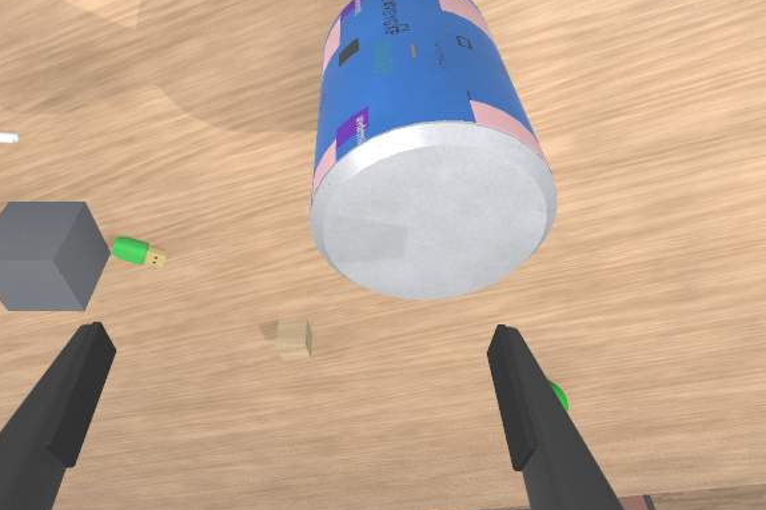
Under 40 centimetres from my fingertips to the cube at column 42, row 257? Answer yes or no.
Yes

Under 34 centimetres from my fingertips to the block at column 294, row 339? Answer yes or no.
Yes

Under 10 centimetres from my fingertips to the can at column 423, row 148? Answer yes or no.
Yes

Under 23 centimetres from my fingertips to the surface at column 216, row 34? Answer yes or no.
Yes

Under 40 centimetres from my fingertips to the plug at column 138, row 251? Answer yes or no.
Yes

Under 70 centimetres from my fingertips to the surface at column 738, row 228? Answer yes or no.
Yes

